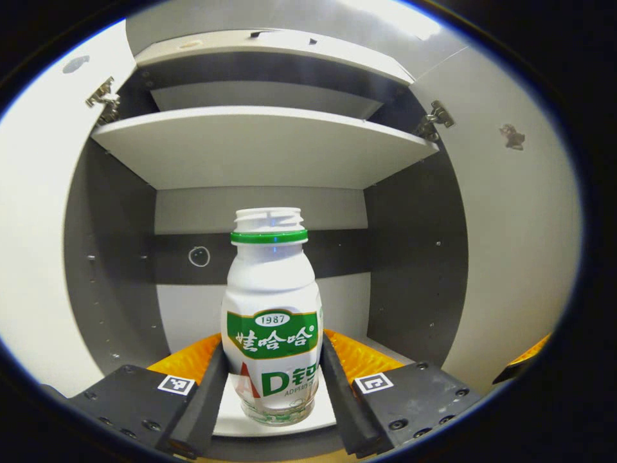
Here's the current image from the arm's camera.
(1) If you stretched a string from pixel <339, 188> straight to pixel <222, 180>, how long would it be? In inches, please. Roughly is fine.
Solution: 11 in
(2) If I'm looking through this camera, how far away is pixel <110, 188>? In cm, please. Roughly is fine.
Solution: 18 cm
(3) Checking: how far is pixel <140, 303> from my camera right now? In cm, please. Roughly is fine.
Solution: 24 cm
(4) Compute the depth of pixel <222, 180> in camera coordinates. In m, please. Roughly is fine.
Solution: 0.37 m
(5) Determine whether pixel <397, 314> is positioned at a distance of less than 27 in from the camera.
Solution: Yes
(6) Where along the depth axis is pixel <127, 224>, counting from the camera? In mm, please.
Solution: 232 mm
